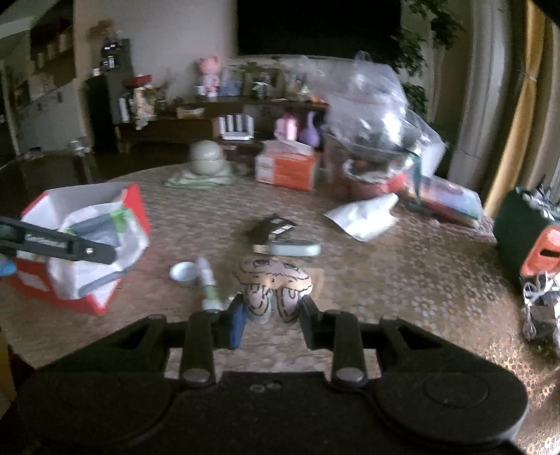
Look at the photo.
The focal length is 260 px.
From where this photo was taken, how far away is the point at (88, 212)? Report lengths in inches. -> I'd estimate 7.7 in.
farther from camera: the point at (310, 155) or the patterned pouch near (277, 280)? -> The point at (310, 155), I'd say.
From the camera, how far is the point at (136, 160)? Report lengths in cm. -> 208.0 cm from the camera.
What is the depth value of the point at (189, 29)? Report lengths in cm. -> It's roughly 163.2 cm from the lens.
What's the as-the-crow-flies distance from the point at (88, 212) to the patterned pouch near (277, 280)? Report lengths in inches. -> It's about 7.4 in.
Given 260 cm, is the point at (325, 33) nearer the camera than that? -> yes
